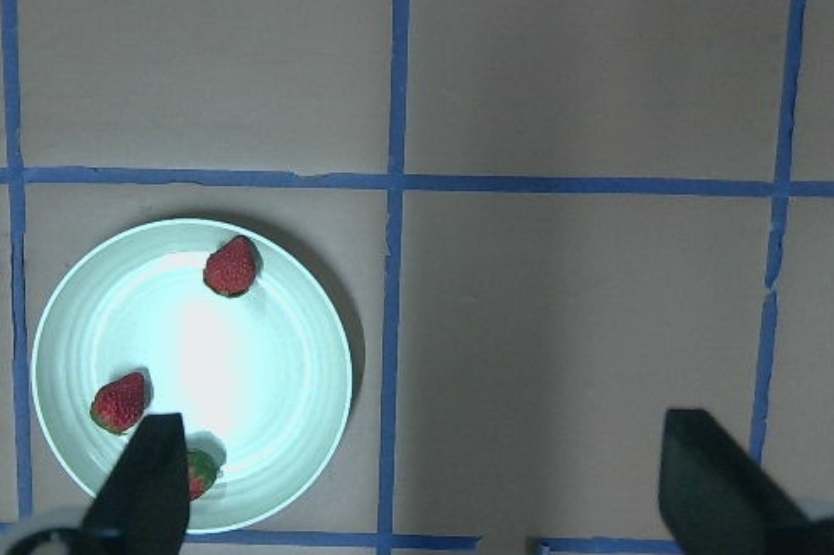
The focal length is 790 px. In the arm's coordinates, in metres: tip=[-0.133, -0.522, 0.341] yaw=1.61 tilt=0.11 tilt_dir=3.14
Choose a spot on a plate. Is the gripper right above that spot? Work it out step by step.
Plate: pixel (252, 366)
Where the gripper would land: (394, 254)
Offset right in the picture ~ -0.091 m
Offset up in the picture ~ -0.069 m
Picture right, in the arm's axes = (cos(yaw), sin(yaw)) = (cos(1.61), sin(1.61)) = (-0.039, 0.999)
Picture up, in the arm's axes = (-sin(yaw), cos(yaw)) = (-0.999, -0.039)
Move = offset right * picture right + offset up * picture up = -0.091 * (-0.039, 0.999) + (-0.069) * (-0.999, -0.039) = (0.072, -0.088) m
Goal = tip + move = (-0.133, -0.522) + (0.072, -0.088) = (-0.061, -0.610) m
Distance to move = sqrt(0.072**2 + (-0.088)**2) = 0.114 m
Lined up (within 0.02 m)? 0.114 >= 0.02, so no
